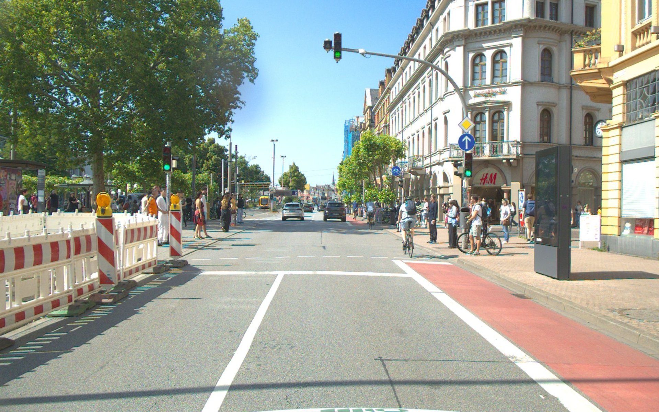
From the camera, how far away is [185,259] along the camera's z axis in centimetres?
1325

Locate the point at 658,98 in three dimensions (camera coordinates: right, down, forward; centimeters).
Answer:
(920, -281, 1574)

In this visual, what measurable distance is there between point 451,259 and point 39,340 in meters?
11.6

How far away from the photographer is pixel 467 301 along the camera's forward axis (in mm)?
8754

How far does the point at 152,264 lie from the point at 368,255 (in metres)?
6.10

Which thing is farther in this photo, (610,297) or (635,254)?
(635,254)

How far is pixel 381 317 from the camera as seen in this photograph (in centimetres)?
736

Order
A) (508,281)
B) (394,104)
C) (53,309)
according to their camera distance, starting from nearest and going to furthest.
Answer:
(53,309)
(508,281)
(394,104)

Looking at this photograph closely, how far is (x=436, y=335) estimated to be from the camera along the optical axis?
6.54 m

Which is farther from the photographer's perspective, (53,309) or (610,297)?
(610,297)

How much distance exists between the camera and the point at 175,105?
31874mm

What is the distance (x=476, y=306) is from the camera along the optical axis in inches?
332

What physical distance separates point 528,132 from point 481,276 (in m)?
27.7

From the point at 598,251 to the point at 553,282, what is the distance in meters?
7.47

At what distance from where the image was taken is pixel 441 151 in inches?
1676

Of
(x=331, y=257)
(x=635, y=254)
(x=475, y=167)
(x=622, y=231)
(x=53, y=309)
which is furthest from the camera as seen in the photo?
(x=475, y=167)

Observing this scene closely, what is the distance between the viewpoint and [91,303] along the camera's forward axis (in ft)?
26.6

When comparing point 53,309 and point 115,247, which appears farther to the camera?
point 115,247

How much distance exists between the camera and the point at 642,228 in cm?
1684

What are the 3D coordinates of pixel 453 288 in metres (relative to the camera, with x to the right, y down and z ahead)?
(2.16, 1.49, 10.07)

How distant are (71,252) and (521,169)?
33.5 metres

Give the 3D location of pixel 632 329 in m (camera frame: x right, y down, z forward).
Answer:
(3.67, 1.48, 6.84)

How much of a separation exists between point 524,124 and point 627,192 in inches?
828
